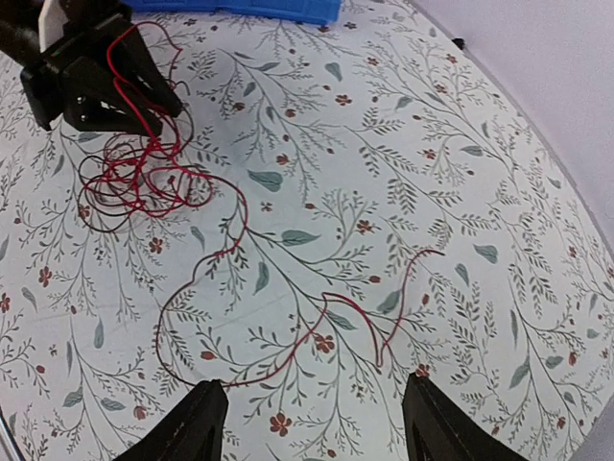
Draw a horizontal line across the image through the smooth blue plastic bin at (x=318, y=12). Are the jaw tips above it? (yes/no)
No.
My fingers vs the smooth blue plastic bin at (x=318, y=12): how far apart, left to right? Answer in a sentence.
Relative to the jaws, the side-to-side position of the smooth blue plastic bin at (x=318, y=12) is 13 mm to the right.
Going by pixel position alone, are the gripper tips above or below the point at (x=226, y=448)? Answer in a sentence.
In the photo, the gripper tips are above the point at (x=226, y=448).
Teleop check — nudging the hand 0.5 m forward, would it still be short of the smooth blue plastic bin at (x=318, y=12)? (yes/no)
no
